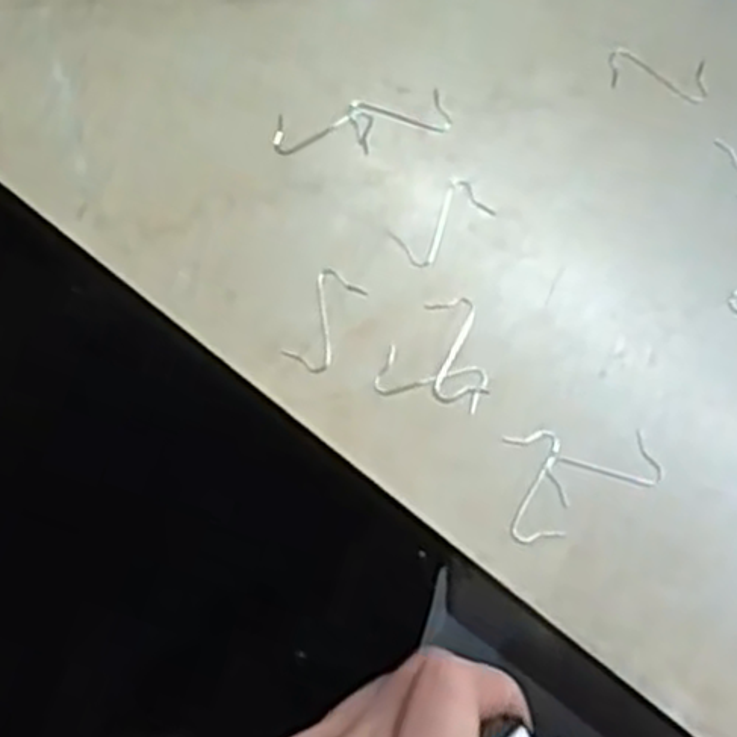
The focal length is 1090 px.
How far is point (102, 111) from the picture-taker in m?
0.388

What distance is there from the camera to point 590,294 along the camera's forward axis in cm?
37.0

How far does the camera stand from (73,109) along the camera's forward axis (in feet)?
1.275

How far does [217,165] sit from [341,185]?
0.044 meters

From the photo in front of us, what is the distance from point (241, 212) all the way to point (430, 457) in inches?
4.23

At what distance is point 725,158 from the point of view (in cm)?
38.9

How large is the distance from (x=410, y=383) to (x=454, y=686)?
10.4cm

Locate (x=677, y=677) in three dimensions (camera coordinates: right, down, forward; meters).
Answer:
(0.092, 0.092, 0.334)

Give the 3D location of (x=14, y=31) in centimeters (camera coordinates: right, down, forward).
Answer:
(-13.2, -12.6, 39.8)

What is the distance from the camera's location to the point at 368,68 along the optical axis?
0.394 m

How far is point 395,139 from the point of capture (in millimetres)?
388

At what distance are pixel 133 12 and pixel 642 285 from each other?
21.1 cm

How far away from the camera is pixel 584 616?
0.339 meters

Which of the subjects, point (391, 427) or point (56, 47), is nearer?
point (391, 427)

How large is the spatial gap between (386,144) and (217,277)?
0.255 ft

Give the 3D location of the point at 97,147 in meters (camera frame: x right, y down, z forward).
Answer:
(-0.097, -0.079, 0.383)

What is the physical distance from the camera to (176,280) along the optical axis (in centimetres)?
36.6

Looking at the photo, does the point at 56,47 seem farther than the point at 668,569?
Yes

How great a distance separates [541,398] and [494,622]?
75 millimetres

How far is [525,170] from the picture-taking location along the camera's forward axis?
38.2 cm
